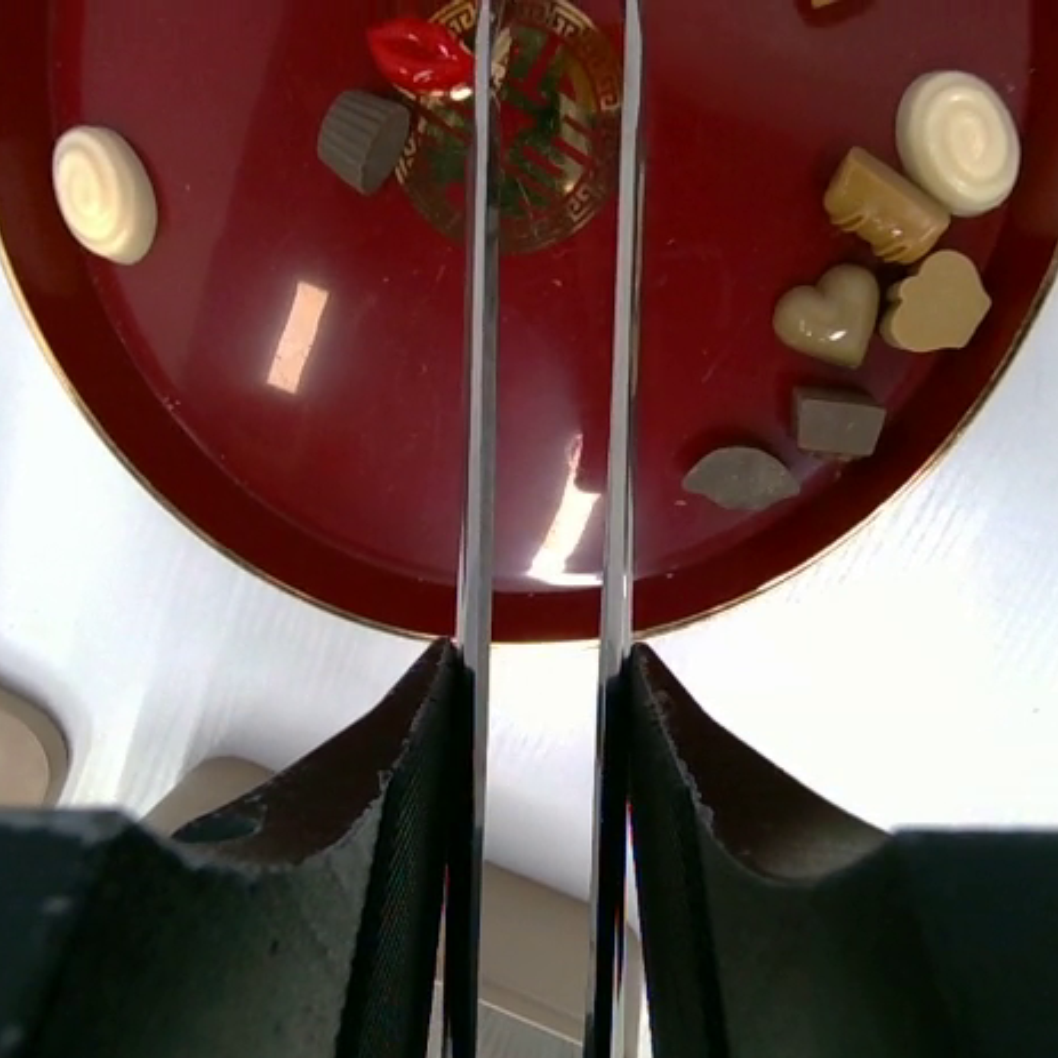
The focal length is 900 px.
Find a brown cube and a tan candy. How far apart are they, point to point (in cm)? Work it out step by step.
Brown cube: pixel (837, 423), depth ~ 24.3 cm
Tan candy: pixel (871, 199), depth ~ 22.8 cm
Difference in the image plane ~ 5.6 cm
Depth difference = 24.3 - 22.8 = 1.5 cm
Straight-line distance = sqrt(difference in the image plane**2 + depth difference**2) = sqrt(5.6**2 + 1.5**2) = 5.8 cm
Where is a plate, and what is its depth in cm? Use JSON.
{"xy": [268, 366], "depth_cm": 27.9}
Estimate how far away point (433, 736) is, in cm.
10.4
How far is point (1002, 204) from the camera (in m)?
0.240
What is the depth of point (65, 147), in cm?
25.6
